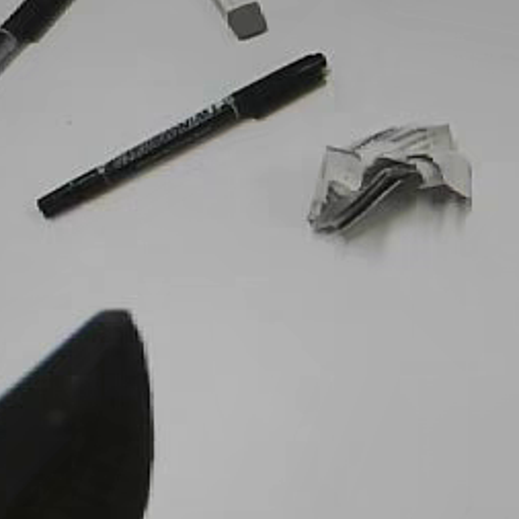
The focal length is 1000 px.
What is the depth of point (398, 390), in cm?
36.7
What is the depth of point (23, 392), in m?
0.096
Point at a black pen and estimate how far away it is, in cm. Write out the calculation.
Position in the image: (288, 83)
Edges: (41, 212), (325, 65)
Size in the image = √((325 - 41)² + (212 - 65)²) = 320 px
Physical size ≈ 13.6 cm
Distance = focal length × physical size / size in the image = 1000 × 13.6 / 320 = 42.5 cm
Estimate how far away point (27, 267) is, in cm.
39.5
